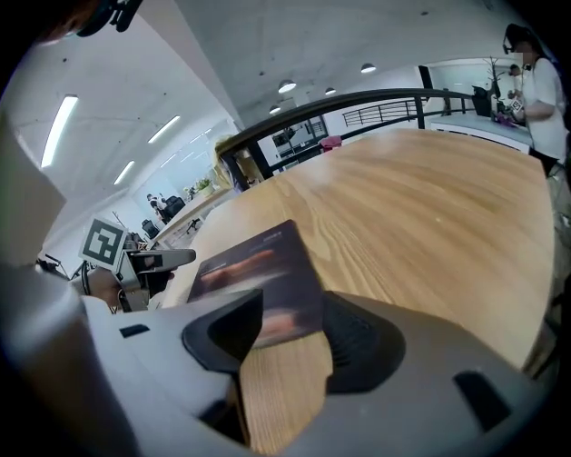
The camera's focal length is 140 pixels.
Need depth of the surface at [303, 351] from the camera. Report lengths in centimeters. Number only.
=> 10.0
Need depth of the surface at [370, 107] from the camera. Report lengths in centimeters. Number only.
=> 408.8
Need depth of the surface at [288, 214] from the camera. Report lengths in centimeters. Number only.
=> 29.9
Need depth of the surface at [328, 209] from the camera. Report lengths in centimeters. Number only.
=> 25.3
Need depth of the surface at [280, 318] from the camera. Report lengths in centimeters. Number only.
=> 13.3
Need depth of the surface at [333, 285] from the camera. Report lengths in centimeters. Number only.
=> 13.9
